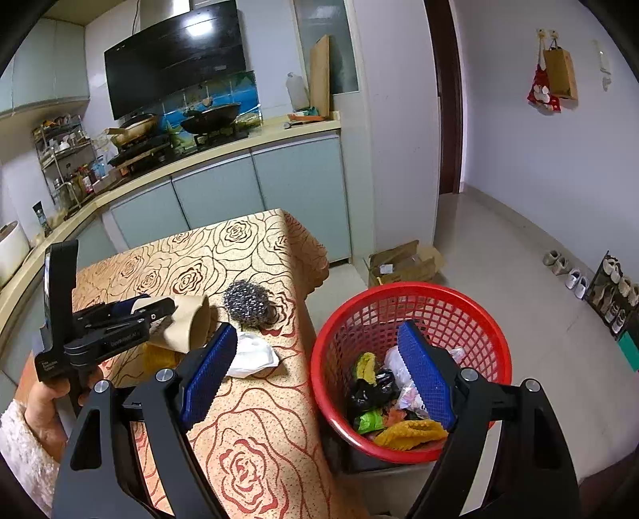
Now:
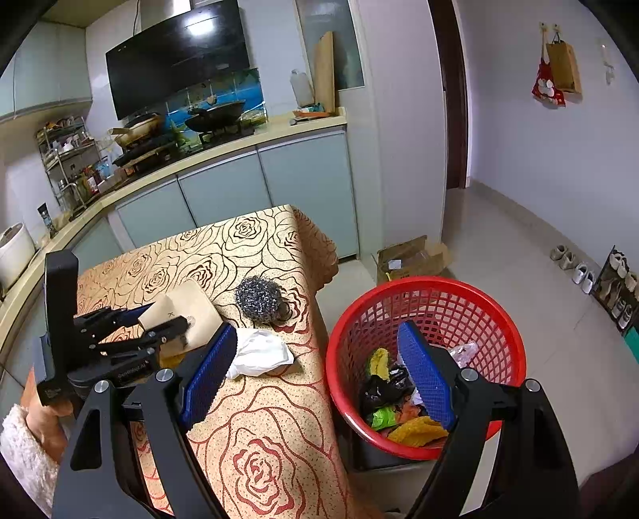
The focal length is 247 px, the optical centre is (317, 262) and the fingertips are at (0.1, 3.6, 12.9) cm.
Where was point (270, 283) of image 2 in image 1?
[258, 287]
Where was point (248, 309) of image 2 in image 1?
[235, 312]
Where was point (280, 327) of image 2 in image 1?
[267, 330]
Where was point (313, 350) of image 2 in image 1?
[298, 353]
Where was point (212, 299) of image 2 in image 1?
[202, 302]
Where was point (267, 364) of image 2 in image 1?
[253, 366]
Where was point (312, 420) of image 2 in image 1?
[296, 422]
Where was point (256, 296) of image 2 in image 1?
[244, 299]
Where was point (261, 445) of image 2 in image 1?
[247, 445]
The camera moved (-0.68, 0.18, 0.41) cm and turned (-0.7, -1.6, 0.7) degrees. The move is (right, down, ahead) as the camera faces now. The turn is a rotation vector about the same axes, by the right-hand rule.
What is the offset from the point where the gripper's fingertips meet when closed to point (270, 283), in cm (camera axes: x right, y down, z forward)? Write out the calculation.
Same point in image 1: (258, 287)
Lens distortion: small
Without the rotation = (258, 287) rotated by (0.7, 1.6, -0.7) degrees = (266, 284)
Disparity in x = 266 - 270 = -4 px, too small to triangulate
Depth ≈ 25.4 cm
Right of the camera = (x - centre x) · depth / focal length = (270 - 317) · 25.4 / 247 = -4.8 cm
Down from the camera = (y - centre y) · depth / focal length = (283 - 262) · 25.4 / 247 = 2.2 cm
From the fingertips = (right, down, depth) - fingertips = (-4.8, 2.2, 25.4) - (0.1, 3.6, 12.9) = (-4.9, -1.4, 12.5) cm
Would closing now pinch that exact spot? no
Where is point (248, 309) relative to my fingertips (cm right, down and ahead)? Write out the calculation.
Same point in image 1: (235, 312)
Lens distortion: small
Without the rotation = (235, 312) rotated by (0.7, 1.6, -0.7) degrees = (243, 309)
Disparity in x = 243 - 248 = -5 px, too small to triangulate
Depth ≈ 24.1 cm
Right of the camera ≈ -7.0 cm
Down from the camera ≈ 4.8 cm
From the fingertips = (right, down, depth) - fingertips = (-7.0, 4.8, 24.1) - (0.1, 3.6, 12.9) = (-7.1, 1.2, 11.2) cm
Would closing now pinch that exact spot? no
